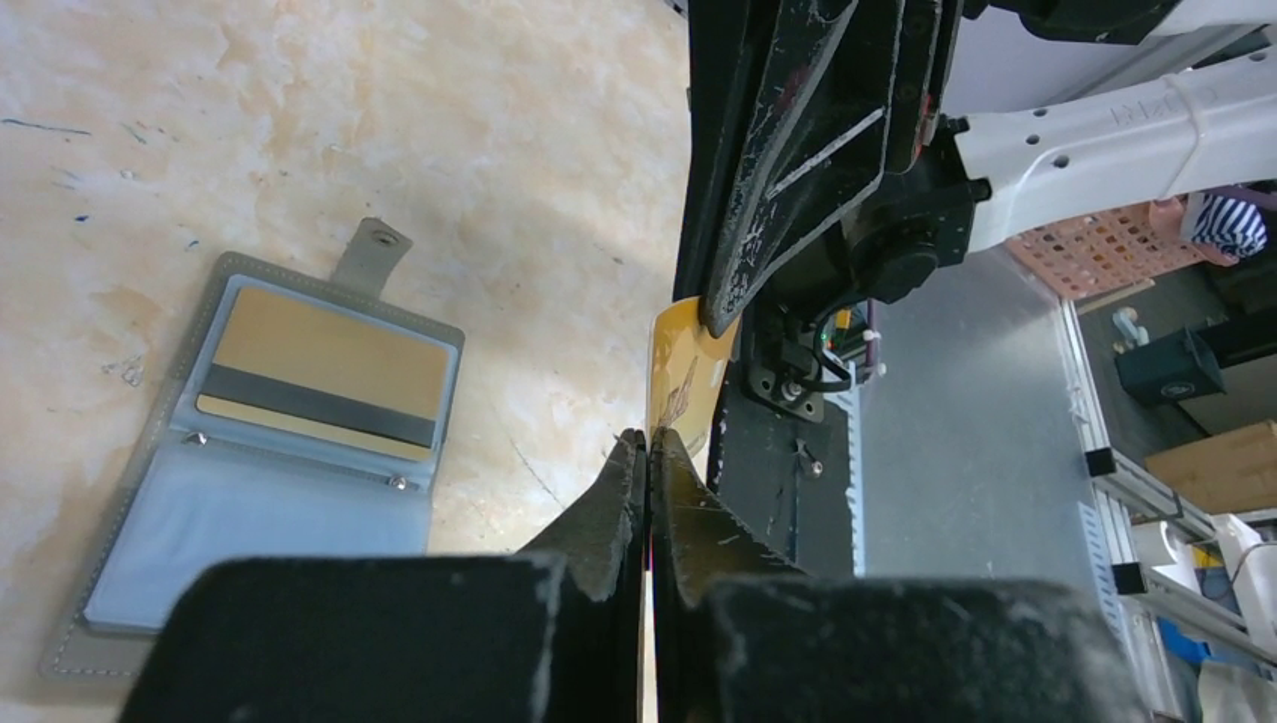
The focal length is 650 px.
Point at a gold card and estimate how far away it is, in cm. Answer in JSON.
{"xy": [321, 375], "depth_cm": 25.8}
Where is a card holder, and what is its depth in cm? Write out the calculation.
Location: (246, 482)
Edges: (147, 421), (426, 540)
Size in the image = sqrt((426 - 147)^2 + (540 - 421)^2) = 303 px
Physical size: about 10.6 cm
Distance = focal length * physical size / size in the image = 650 * 10.6 / 303 = 22.7 cm
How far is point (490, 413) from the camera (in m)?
0.310
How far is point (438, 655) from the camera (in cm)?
3.0
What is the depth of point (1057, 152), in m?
0.344
